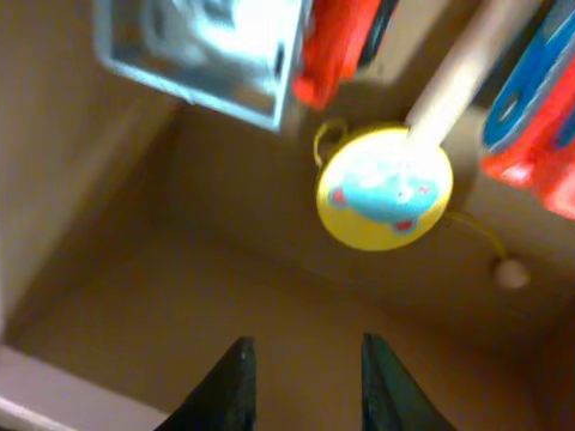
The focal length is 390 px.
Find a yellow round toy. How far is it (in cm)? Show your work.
Position in the image: (385, 187)
Edge pixels: (318, 186), (452, 186)
Span in the image = 452 - 318 = 134 px
Actual span: about 4.7 cm
Distance = focal length * actual span / span in the image = 390 * 4.7 / 134 = 13.7 cm
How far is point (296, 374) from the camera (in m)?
0.138
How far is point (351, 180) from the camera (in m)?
0.138
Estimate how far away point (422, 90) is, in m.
0.137
